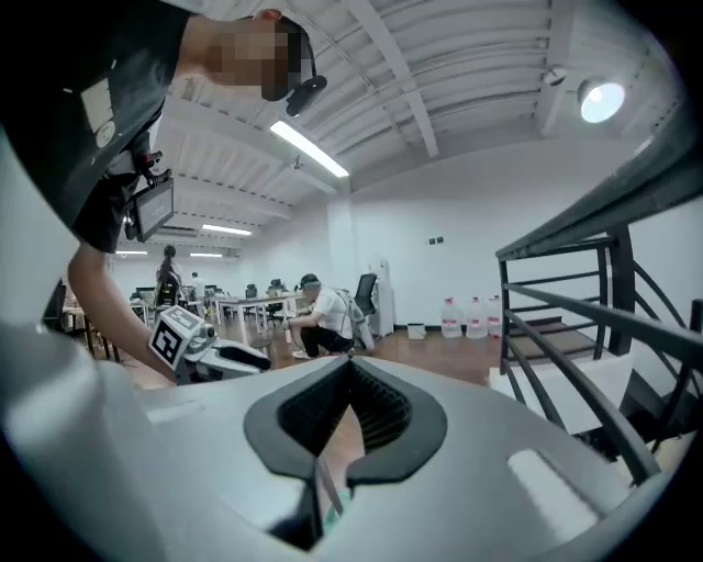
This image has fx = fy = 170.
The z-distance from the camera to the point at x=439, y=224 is 2.1m.
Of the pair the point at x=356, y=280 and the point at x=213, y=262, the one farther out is the point at x=213, y=262.
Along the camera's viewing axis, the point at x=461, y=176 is 1.8m out.
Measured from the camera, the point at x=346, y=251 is 2.8m away.
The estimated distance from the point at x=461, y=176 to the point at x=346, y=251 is 2.1m.
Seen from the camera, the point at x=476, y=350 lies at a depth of 1.4m.
